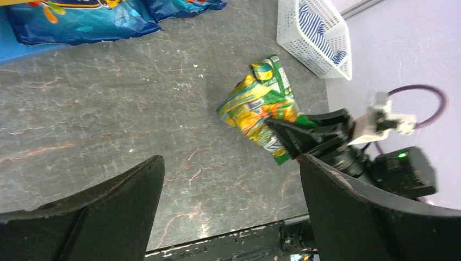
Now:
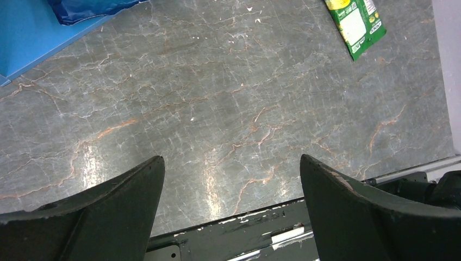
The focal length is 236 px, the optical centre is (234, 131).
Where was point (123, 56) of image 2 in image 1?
[73, 82]
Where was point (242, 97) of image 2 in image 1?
[179, 136]
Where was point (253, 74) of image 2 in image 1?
[192, 118]
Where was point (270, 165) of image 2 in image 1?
[197, 201]
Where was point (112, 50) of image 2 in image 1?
[62, 75]
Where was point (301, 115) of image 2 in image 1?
[229, 159]
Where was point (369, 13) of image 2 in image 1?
[285, 87]
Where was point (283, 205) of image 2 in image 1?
[206, 241]
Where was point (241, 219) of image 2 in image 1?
[164, 253]
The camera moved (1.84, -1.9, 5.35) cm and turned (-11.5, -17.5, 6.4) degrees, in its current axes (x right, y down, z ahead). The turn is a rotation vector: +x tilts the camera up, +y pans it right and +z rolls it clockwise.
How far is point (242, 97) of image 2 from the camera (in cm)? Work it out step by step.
Same point in image 1: (179, 136)
Lens distortion: small
Corrected for the turn = (179, 136) rotated by (11.5, 17.5, -6.4) degrees = (250, 90)
Parallax in x = 250 − 242 = 8 px, too small to triangulate
Estimated depth ≈ 39.9 cm
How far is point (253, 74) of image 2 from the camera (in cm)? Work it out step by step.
Same point in image 1: (192, 118)
Lens distortion: small
Corrected for the turn = (192, 118) rotated by (11.5, 17.5, -6.4) degrees = (261, 70)
Parallax in x = 261 − 253 = 8 px, too small to triangulate
Estimated depth ≈ 41.0 cm
